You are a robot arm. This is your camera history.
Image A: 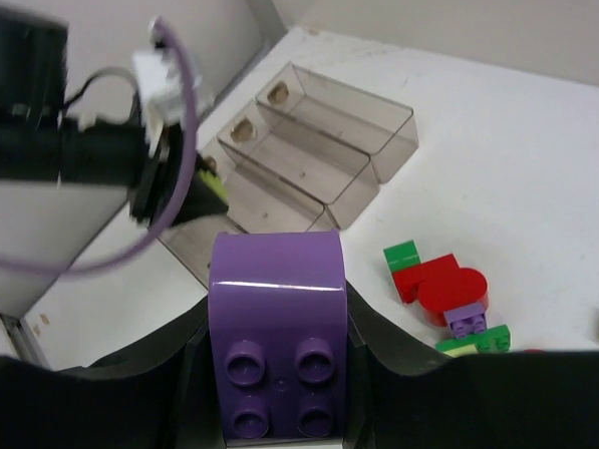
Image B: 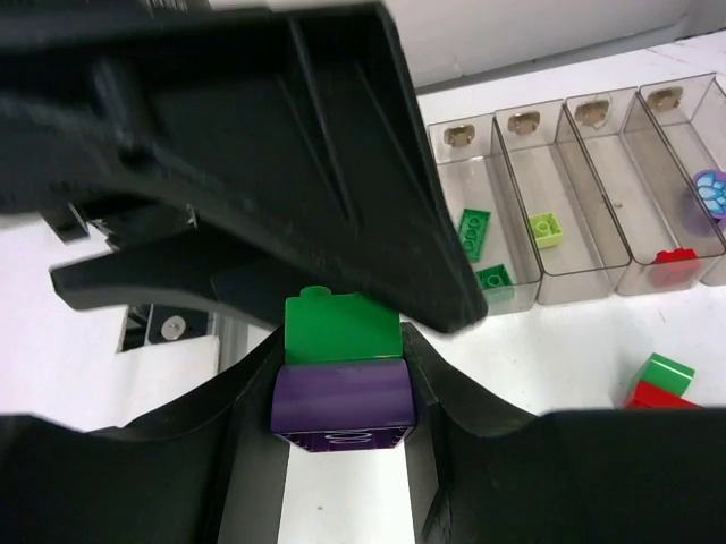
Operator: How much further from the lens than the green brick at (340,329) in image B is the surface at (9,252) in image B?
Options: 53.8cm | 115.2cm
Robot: 53.8cm
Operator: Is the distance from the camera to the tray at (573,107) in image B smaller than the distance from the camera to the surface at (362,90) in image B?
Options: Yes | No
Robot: No
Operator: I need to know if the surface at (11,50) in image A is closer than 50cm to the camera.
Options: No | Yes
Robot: Yes
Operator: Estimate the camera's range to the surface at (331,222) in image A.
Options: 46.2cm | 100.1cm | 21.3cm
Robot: 46.2cm
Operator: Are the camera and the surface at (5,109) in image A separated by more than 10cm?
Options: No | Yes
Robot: Yes
